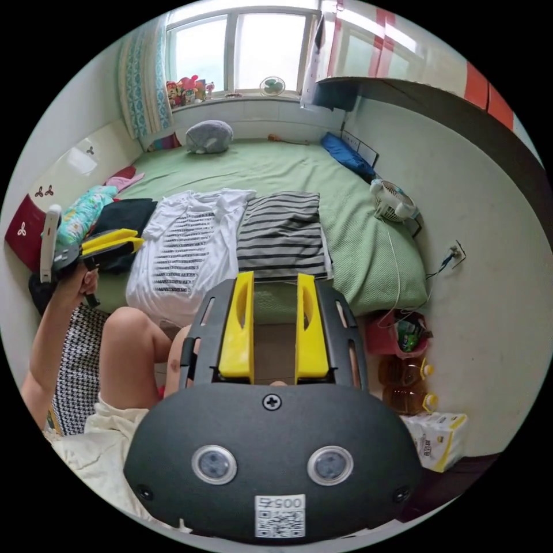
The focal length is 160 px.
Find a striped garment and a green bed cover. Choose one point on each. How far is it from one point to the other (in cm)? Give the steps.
Striped garment: at (281, 237), depth ≈ 53.7 cm
Green bed cover: at (366, 273), depth ≈ 56.2 cm
Gap in the image plane ≈ 34.6 cm
Depth gap = 56.2 - 53.7 = 2.5 cm
Straight-line distance = √(gap in the image plane² + depth gap²) = √(34.6² + 2.5²) = 34.7 cm
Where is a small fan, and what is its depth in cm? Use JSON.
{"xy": [390, 202], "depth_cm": 62.8}
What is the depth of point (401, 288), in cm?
56.3
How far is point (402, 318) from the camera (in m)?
0.657
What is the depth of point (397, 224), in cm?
72.5
